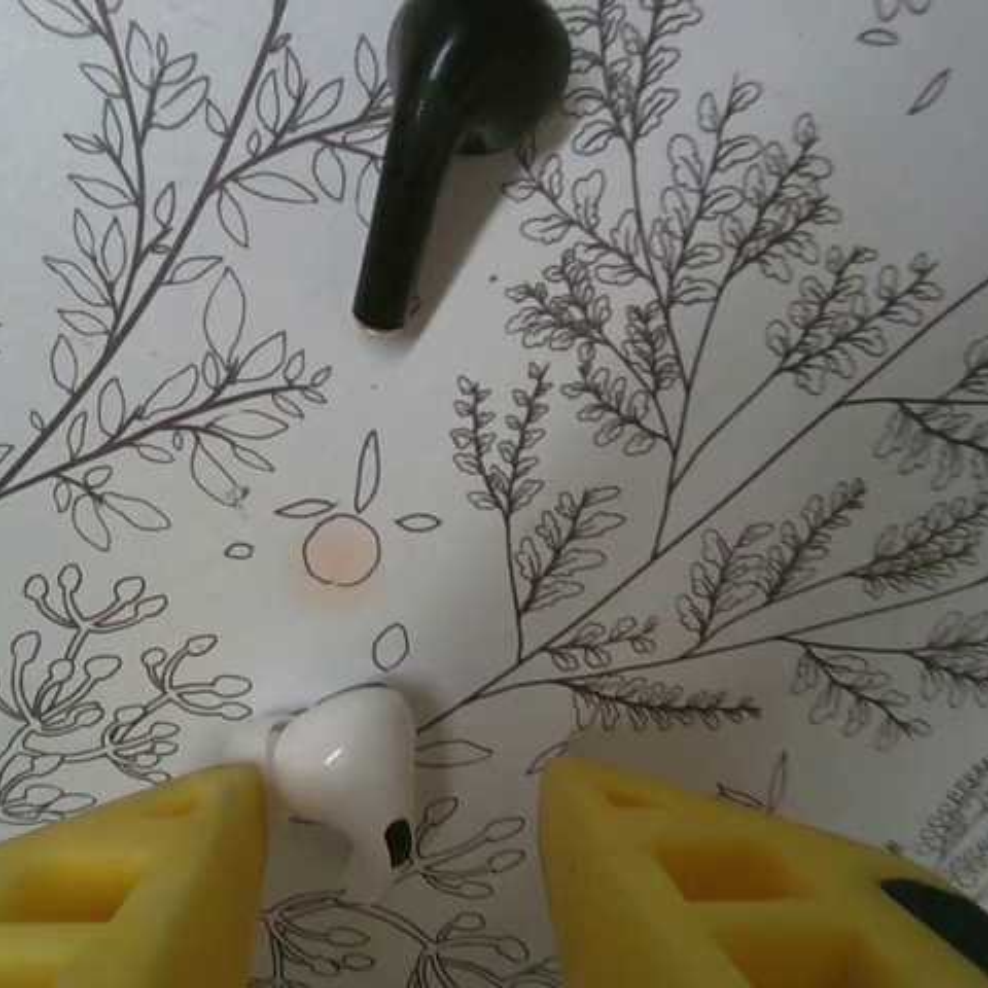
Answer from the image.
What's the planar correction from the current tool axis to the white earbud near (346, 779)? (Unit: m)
To face the white earbud near (346, 779) head-on, the hand should translate 0.006 m to the left and 0.004 m up.
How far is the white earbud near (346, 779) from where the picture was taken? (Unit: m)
By my estimate, the white earbud near (346, 779) is 0.091 m from the camera.
